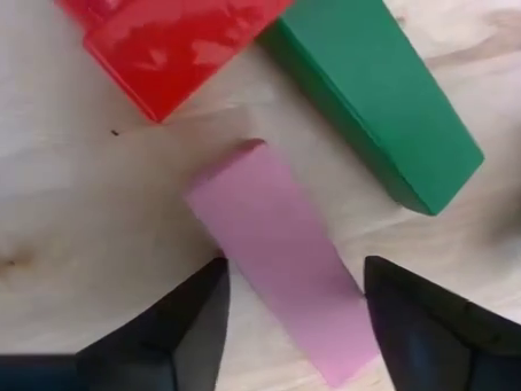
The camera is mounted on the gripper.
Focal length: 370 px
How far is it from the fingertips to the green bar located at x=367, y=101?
about 0.051 meters
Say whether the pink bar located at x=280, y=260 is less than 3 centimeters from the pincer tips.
yes
